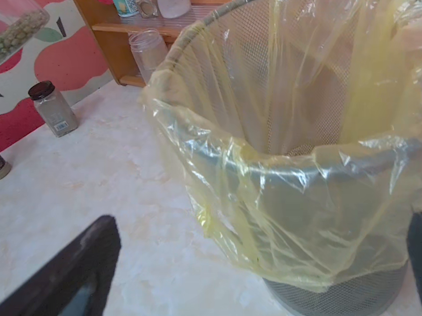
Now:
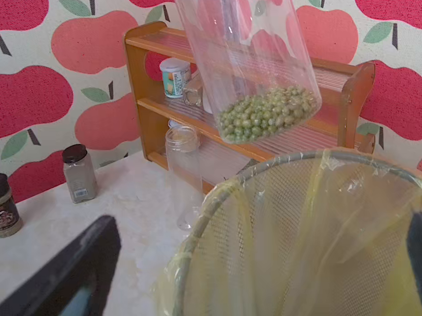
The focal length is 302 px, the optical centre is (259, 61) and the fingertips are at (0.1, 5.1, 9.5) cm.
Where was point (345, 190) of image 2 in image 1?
[301, 16]
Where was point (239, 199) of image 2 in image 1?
[207, 38]
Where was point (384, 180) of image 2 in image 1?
out of view
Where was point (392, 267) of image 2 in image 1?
[351, 72]
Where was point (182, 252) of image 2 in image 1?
[162, 70]
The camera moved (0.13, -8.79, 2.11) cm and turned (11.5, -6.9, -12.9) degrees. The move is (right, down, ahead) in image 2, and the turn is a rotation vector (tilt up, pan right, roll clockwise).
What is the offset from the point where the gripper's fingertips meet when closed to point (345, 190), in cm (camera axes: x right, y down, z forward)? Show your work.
Match in image 1: (301, 16)
Lens distortion: small, but non-square pixels can throw off triangulation
Estimated depth ≈ 30.5 cm
Right of the camera ≈ 8.7 cm
Down from the camera ≈ 12.2 cm
From the fingertips = (right, down, depth) - fingertips = (8.7, 12.2, 30.5) - (0.1, 5.1, 9.5) = (8.6, 7.1, 21.0) cm
Would the fingertips close on that exact spot? no
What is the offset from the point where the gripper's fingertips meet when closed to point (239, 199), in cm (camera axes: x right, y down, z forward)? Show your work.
Match in image 1: (207, 38)
Lens distortion: small, but non-square pixels can throw off triangulation
Estimated depth ≈ 28.0 cm
Right of the camera ≈ -1.8 cm
Down from the camera ≈ 12.0 cm
From the fingertips = (right, down, depth) - fingertips = (-1.8, 12.0, 28.0) - (0.1, 5.1, 9.5) = (-1.9, 6.9, 18.5) cm
Would the fingertips close on that exact spot? no
